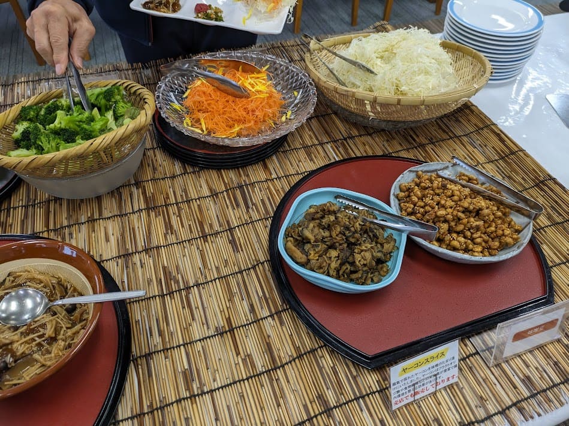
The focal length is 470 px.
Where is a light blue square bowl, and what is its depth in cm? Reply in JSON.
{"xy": [324, 278], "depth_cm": 58.4}
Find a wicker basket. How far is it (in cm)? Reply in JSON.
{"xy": [396, 105], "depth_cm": 76.1}
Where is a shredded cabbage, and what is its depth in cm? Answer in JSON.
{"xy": [398, 63], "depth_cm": 85.0}
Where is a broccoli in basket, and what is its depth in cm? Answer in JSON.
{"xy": [69, 121], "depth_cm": 68.3}
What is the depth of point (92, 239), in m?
0.692
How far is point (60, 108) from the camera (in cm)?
71.5
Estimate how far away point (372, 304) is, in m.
0.607
